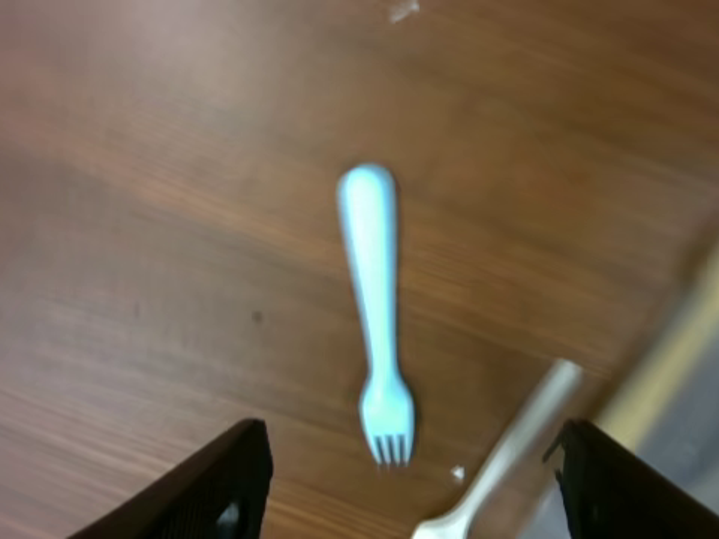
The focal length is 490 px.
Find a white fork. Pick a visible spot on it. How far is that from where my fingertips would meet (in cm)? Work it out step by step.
Where the fingertips would meet: at (415, 442), depth ~ 9.5 cm
White fork: at (367, 189), depth ~ 23.0 cm
Forward = object depth - fingertip depth = 23.0 - 9.5 = 13.5 cm
Right of the fingertips ~ -2.4 cm
Down from the fingertips ~ -7.2 cm
Distance = sqrt(forward**2 + right**2 + down**2) = sqrt(13.5**2 + (-2.4)**2 + (-7.2)**2) = 15.5 cm
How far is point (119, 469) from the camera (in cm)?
26.3
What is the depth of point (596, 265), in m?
0.240
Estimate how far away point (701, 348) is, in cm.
24.9
